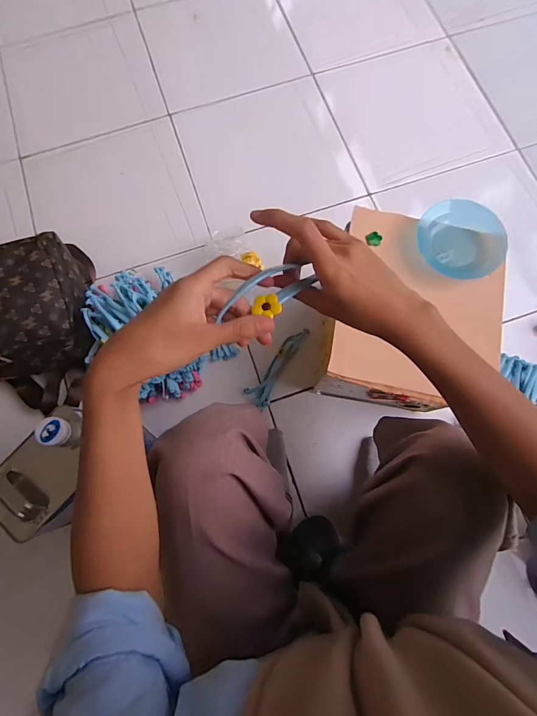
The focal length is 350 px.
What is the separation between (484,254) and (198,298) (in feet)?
1.56

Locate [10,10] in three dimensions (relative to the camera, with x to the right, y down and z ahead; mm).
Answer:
(-717, -968, 975)

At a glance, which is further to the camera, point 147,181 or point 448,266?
point 147,181

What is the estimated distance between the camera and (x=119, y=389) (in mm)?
229

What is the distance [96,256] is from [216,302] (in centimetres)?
68.4

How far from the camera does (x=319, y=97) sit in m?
0.89

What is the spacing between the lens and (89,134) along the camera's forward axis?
2.917 ft

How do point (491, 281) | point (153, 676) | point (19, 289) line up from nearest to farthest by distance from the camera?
point (153, 676) → point (491, 281) → point (19, 289)

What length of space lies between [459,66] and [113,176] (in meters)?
0.94

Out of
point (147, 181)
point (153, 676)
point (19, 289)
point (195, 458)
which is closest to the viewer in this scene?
point (153, 676)

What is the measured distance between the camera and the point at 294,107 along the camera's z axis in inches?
34.38

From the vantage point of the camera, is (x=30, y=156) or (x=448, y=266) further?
(x=30, y=156)

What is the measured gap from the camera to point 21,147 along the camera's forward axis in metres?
0.88

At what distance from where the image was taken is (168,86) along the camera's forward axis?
0.94 meters

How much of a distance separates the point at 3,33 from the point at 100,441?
4.381 feet

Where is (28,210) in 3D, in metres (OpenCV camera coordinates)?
(-0.581, -0.357, 0.848)

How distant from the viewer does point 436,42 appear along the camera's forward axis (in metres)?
0.94

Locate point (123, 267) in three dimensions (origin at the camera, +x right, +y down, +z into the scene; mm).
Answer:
(-338, -211, 818)

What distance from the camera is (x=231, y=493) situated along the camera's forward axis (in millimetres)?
347

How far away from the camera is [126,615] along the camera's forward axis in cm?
25.1

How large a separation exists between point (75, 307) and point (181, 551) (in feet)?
1.72

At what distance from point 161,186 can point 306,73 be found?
494mm
